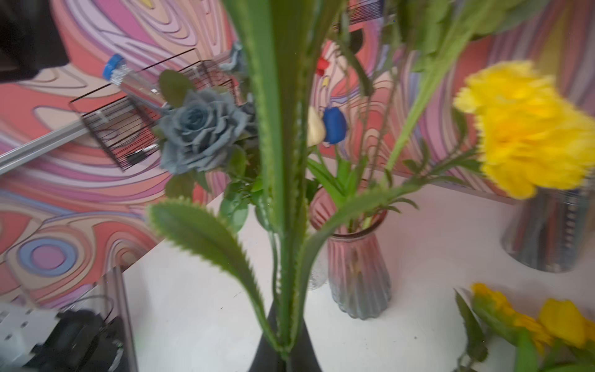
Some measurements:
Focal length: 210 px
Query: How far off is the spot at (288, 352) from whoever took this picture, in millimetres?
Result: around 63 mm
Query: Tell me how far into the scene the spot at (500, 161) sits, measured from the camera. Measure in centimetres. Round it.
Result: around 11 cm
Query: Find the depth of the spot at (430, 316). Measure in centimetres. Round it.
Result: around 33 cm
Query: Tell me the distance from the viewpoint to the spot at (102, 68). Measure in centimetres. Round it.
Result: around 53 cm
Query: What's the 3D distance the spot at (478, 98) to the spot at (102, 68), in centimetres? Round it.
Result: around 75 cm
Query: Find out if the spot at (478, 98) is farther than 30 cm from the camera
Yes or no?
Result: no
